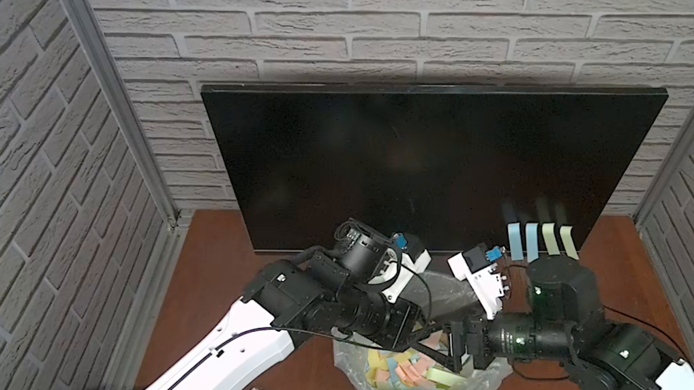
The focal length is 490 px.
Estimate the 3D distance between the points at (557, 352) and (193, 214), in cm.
97.4
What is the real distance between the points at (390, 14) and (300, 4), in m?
0.159
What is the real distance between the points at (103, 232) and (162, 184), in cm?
24.0
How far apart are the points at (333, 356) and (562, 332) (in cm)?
30.8
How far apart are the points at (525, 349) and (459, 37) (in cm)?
62.9
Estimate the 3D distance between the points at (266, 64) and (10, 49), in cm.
40.4
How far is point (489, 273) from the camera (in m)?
0.608
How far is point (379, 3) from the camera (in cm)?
87.1
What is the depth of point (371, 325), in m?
0.604
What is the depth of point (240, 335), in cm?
46.7
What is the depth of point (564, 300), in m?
0.521
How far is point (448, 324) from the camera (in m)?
0.582
